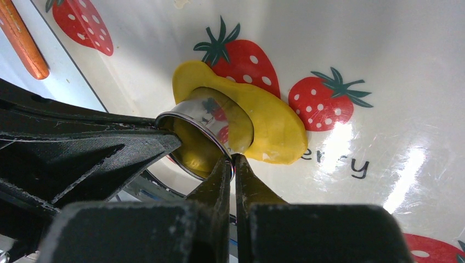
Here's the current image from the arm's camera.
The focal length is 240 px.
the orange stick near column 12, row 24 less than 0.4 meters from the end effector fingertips Yes
